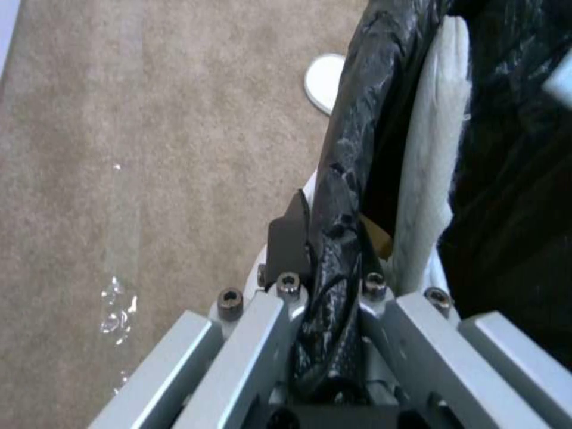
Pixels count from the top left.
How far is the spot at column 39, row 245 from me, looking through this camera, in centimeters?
45.2
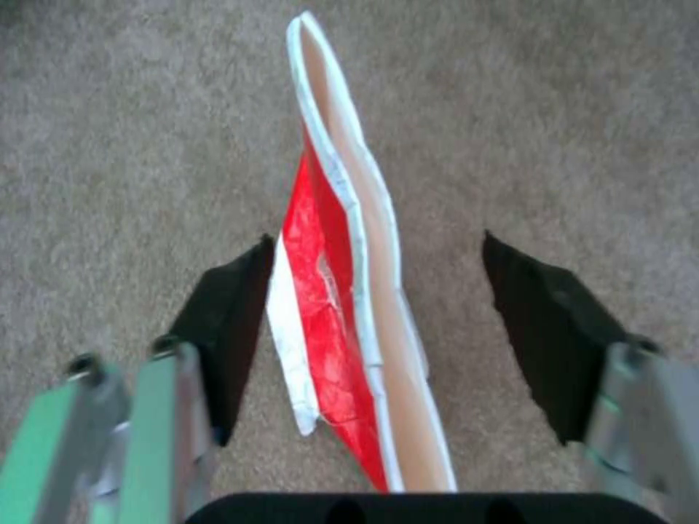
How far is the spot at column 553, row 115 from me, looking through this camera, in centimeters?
24.1
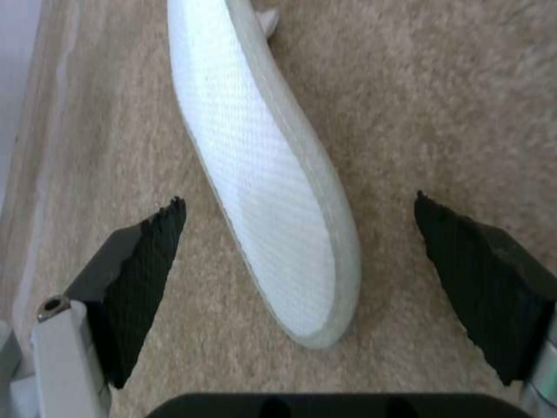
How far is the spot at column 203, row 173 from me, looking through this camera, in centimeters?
22.4
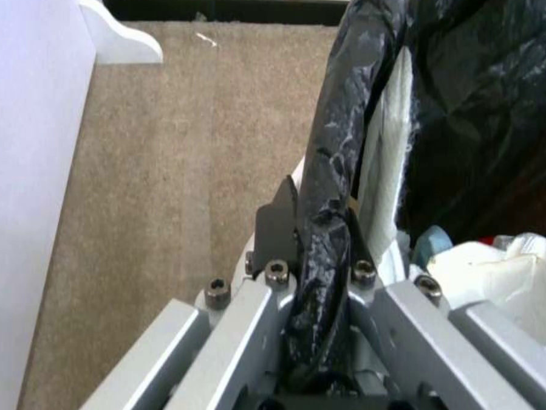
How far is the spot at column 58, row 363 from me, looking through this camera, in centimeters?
41.2
